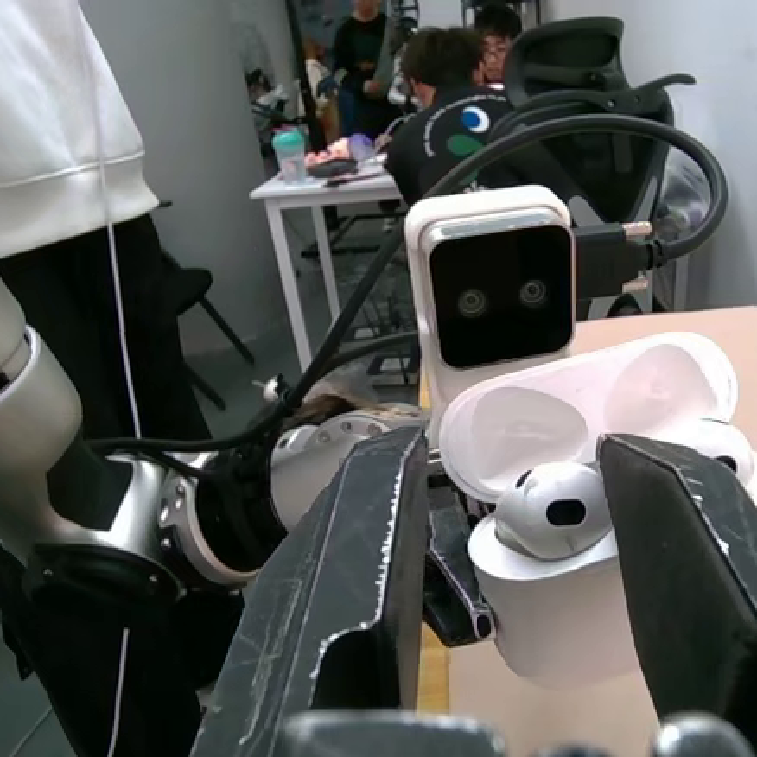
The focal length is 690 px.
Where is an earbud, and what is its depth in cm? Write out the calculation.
Location: (552, 517)
Edge pixels: (547, 464), (556, 558)
Span in pixels = √((556 − 547)² + (558 − 464)²) = 94 px
Real span ≈ 1.5 cm
Distance = focal length × real span ÷ span in pixels = 690 × 1.5 ÷ 94 = 11.0 cm
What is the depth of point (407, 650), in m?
0.06
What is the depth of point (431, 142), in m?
1.45
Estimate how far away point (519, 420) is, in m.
0.12
